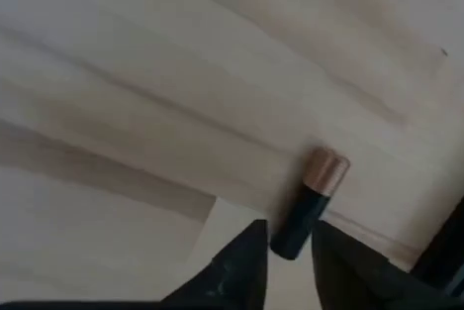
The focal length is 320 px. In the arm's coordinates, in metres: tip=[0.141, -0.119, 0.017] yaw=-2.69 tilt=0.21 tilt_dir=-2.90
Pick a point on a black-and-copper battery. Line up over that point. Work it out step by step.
Black-and-copper battery: at (328, 164)
Spot straight below the gripper: (267, 193)
Gap right in the image ≈ 0.025 m
Gap up in the image ≈ 0.011 m
Image right, in the arm's axes = (cos(yaw), sin(yaw)) = (cos(-2.69), sin(-2.69)) = (-0.900, -0.436)
Image up, in the arm's axes = (-sin(yaw), cos(yaw)) = (0.436, -0.900)
Move = gap right × image right + gap up × image up = 0.025 × (-0.900, -0.436) + 0.011 × (0.436, -0.900) = (-0.018, -0.021) m
Goal = tip + move = (0.141, -0.119) + (-0.018, -0.021) = (0.123, -0.140) m
Distance to move = √((-0.018)² + (-0.021)²) = 0.028 m
Lined up before moving (within 0.02 m)? 0.028 ≥ 0.02, so no
